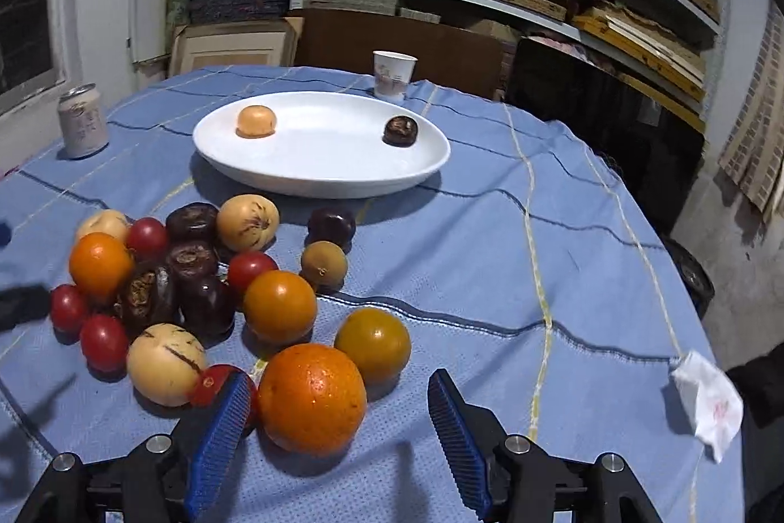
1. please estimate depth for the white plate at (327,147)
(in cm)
Approx. 34.9 cm
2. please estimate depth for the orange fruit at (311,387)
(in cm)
Approx. 12.4 cm
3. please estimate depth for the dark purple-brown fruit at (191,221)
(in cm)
Approx. 22.1 cm
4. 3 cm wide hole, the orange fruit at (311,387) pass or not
No
